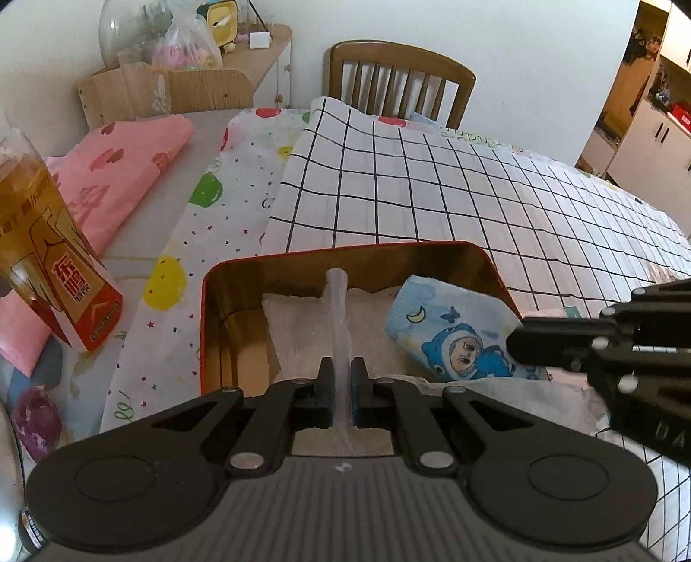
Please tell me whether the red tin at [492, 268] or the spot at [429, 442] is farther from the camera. The red tin at [492, 268].
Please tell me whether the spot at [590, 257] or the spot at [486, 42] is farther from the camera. The spot at [486, 42].
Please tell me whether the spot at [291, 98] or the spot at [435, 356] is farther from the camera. The spot at [291, 98].
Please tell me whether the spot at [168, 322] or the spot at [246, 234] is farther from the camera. The spot at [246, 234].
